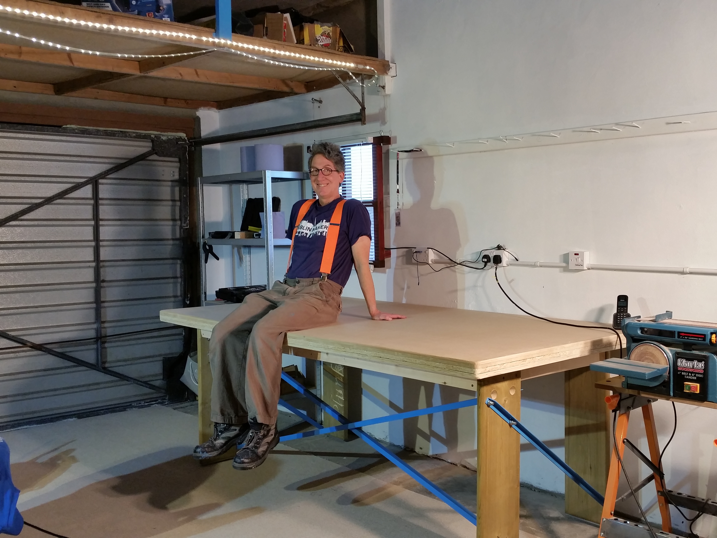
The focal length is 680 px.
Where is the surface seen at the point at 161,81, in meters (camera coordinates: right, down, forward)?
(-1.39, -1.33, 4.94)

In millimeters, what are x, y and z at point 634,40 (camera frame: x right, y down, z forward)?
(1278, -1057, 3086)

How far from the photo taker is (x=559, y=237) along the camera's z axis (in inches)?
136

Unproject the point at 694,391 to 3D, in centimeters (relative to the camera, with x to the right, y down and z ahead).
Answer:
(117, 43, 231)

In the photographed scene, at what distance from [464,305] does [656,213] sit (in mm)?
1255

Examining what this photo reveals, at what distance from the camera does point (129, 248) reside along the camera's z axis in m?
5.91

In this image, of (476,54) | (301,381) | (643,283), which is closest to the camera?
(643,283)

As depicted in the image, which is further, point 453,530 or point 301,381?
point 301,381

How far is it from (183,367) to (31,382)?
3.84 ft

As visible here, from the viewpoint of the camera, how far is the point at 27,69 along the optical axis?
4.72 metres

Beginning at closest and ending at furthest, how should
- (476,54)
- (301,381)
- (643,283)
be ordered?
1. (643,283)
2. (476,54)
3. (301,381)

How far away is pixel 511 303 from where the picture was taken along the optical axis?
3.69 m

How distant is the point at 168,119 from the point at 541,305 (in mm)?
3827

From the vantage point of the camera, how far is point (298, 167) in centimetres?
520

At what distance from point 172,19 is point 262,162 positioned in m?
1.32

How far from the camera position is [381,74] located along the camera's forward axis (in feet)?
14.0

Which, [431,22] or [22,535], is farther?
[431,22]

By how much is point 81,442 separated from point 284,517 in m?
2.10

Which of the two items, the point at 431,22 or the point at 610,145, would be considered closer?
the point at 610,145

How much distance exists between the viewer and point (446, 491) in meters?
3.67

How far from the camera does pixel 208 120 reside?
19.7ft

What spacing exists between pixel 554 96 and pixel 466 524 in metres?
2.17

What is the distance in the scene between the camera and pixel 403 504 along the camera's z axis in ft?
11.5
